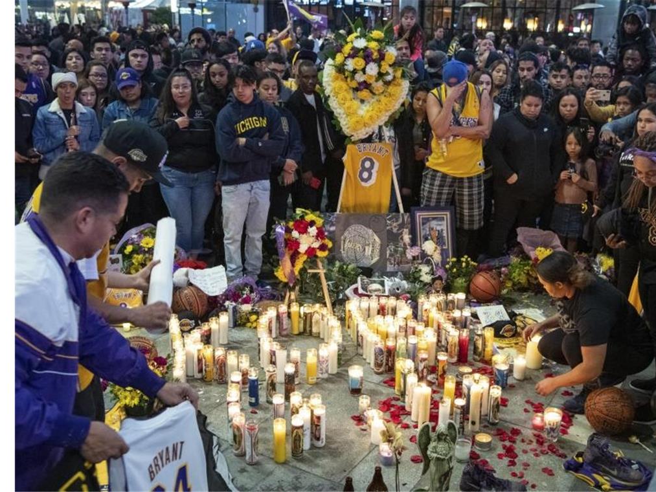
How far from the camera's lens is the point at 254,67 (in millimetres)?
7207

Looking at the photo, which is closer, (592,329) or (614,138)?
(592,329)

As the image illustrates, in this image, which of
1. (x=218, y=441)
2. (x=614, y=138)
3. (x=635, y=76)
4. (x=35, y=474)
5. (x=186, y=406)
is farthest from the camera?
(x=635, y=76)

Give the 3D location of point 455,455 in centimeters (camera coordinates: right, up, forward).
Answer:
(69, -114, 374)

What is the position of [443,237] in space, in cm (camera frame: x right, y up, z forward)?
(109, 8, 647)

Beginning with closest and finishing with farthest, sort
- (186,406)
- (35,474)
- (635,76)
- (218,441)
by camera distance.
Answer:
(35,474) < (186,406) < (218,441) < (635,76)

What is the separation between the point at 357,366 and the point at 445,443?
121 cm

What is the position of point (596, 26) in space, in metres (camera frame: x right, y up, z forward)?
(8.16, 6.68, 20.87)

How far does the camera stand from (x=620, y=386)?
4.56 meters

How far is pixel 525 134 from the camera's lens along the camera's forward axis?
6238mm

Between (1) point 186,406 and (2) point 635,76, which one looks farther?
(2) point 635,76

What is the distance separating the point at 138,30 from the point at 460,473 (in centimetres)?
1598

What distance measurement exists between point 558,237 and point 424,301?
5.93ft

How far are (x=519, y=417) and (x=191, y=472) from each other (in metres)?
2.24

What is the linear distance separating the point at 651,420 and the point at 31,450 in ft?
11.3

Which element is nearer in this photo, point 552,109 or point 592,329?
point 592,329

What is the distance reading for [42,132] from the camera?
6.00m

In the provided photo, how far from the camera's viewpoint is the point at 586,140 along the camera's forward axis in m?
6.24

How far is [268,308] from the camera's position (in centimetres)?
545

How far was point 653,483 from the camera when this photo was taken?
209 cm

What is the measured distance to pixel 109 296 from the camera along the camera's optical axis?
542 centimetres

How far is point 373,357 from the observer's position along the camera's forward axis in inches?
187

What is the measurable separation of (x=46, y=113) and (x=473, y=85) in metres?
3.76
